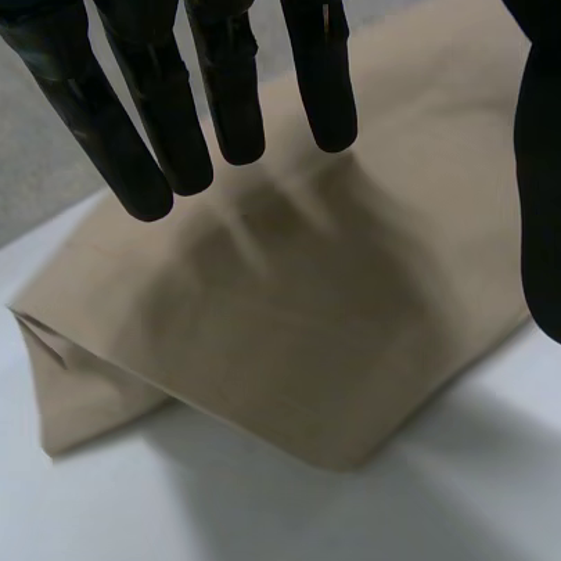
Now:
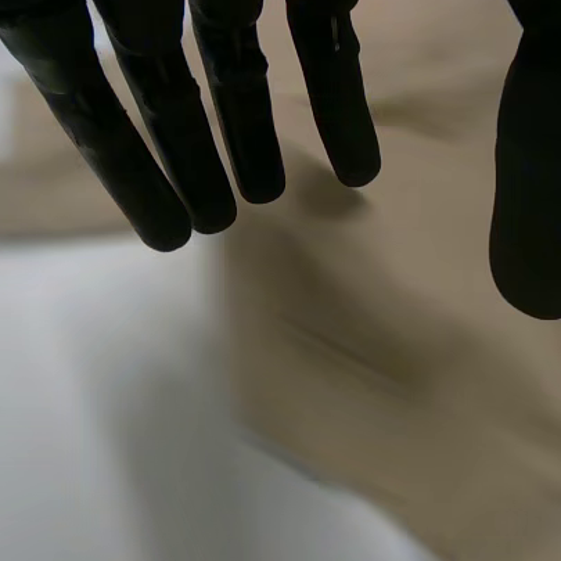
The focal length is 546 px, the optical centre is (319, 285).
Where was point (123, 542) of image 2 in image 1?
out of view
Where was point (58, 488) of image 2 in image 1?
out of view
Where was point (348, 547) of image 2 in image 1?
out of view
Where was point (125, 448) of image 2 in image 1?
out of view
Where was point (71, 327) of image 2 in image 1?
out of view
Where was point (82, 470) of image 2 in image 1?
out of view
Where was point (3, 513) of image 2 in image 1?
out of view
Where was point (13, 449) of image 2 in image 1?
out of view
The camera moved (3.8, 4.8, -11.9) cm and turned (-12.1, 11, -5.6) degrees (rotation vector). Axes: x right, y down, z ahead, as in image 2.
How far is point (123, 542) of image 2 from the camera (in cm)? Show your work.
Match in image 1: out of view, so can't triangulate
Depth ≈ 19.1 cm
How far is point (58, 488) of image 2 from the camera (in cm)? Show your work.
Match in image 1: out of view, so can't triangulate
Depth ≈ 20.5 cm
